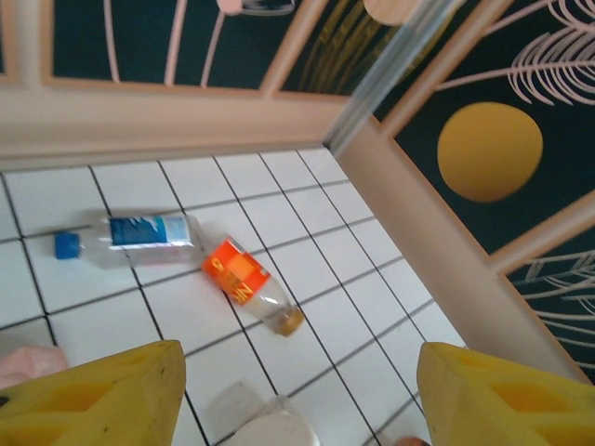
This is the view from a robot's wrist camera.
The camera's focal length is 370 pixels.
1. Compared with the metal post seen at column 390, row 74, which side is the orange-label bottle seen at column 249, row 283 on in the image, left or right?
[A] right
[B] left
B
2. Looking at this image, is the orange-label bottle seen at column 249, row 283 too wide for a gripper whose fingers open to 4 cm?
[A] Yes
[B] No
A
3. Imagine the robot picked up the orange-label bottle seen at column 249, row 283 and placed it at the metal post seen at column 390, row 74. Would it have moved the object closer to the camera or farther from the camera?
[A] farther
[B] closer
A
4. Measured from the camera, is the metal post seen at column 390, row 74 farther or closer than the blue-label bottle seen at column 130, row 240?
[A] farther
[B] closer
A
5. Keeping the metal post seen at column 390, row 74 where it is, which way must the blue-label bottle seen at column 130, row 240 be moved to reach it, right or left?
[A] right
[B] left
A
